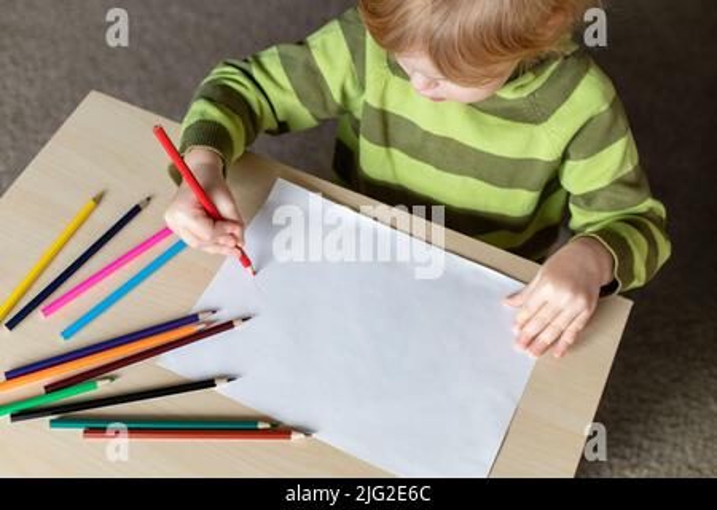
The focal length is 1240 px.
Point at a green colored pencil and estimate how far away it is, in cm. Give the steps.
Position in the image: (156, 424)
Opposite edges: (50, 423), (271, 426)
Size in the image = √((271 − 50)² + (426 − 423)²) = 221 px
Real size ≈ 16.8 cm
Distance = focal length × real size ÷ size in the image = 1240 × 16.8 ÷ 221 = 94.3 cm
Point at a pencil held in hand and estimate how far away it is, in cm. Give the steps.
Position in the image: (196, 188)
Opposite edges: (155, 126), (254, 274)
Size in the image = √((254 − 155)² + (274 − 126)²) = 178 px
Real size ≈ 14.0 cm
Distance = focal length × real size ÷ size in the image = 1240 × 14.0 ÷ 178 = 97.5 cm
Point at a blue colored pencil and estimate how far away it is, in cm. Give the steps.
Position in the image: (75, 265)
Opposite edges: (7, 327), (148, 198)
Size in the image = √((148 − 7)² + (327 − 198)²) = 191 px
Real size ≈ 15.7 cm
Distance = focal length × real size ÷ size in the image = 1240 × 15.7 ÷ 191 = 101.9 cm
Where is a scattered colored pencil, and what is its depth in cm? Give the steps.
Position in the image: (118, 399)
Opposite edges: (10, 418), (231, 380)
Size in the image = √((231 − 10)² + (418 − 380)²) = 224 px
Real size ≈ 17.2 cm
Distance = focal length × real size ÷ size in the image = 1240 × 17.2 ÷ 224 = 95.2 cm
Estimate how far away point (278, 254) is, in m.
1.033
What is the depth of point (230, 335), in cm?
98.4
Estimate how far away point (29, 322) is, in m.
0.994
